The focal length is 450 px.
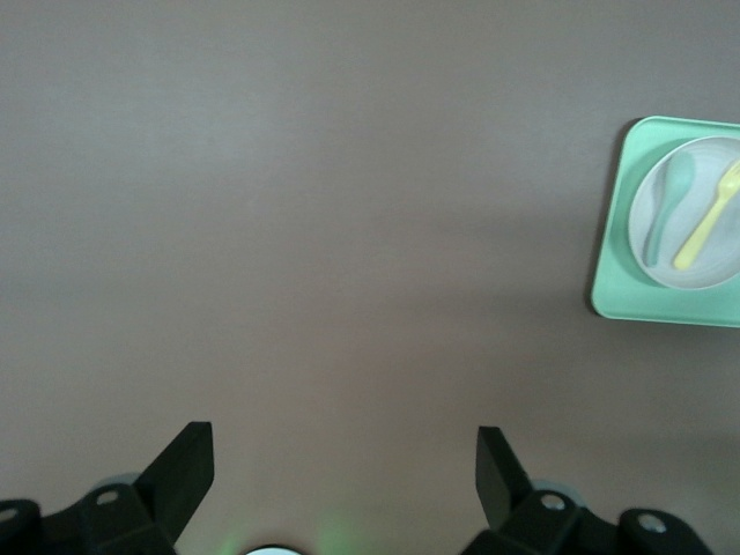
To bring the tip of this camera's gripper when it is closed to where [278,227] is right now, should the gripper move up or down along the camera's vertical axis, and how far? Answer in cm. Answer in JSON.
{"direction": "up", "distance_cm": 13.3}

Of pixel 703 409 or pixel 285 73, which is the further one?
pixel 703 409

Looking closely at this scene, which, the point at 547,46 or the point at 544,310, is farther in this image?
the point at 544,310

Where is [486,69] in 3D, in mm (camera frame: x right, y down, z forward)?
(136, -257, 538)

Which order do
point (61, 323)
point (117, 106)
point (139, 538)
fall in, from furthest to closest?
1. point (61, 323)
2. point (117, 106)
3. point (139, 538)

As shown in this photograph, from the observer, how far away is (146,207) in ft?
1.824

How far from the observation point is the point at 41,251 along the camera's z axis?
562mm

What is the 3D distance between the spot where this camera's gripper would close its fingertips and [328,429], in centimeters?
50.3

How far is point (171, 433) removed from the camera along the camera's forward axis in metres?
0.631

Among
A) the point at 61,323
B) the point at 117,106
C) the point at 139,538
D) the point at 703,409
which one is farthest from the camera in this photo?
the point at 703,409

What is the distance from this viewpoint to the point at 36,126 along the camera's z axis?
1.731 feet

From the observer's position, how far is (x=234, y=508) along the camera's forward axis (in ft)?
2.185

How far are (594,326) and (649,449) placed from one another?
8.97 inches

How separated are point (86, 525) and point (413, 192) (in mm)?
514

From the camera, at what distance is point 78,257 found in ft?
1.858

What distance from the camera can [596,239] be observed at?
596 mm

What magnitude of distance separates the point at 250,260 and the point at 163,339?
16.2 cm

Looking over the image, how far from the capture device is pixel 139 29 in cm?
50.9

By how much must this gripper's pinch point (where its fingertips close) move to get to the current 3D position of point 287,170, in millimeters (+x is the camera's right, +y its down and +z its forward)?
(-96, -201, 390)

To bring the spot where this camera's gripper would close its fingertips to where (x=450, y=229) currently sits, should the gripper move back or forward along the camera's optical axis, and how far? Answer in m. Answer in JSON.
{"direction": "forward", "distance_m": 0.418}

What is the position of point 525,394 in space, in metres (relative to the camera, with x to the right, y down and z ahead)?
(0.219, 0.162, 0.644)

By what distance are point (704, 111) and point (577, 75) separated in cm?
17.5

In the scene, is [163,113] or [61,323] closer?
[163,113]

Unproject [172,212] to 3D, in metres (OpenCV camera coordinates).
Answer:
(-0.252, -0.088, 0.559)

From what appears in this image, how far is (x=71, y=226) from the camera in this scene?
1.826 ft

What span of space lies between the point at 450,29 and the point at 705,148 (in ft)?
1.167

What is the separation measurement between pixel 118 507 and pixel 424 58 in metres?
0.549
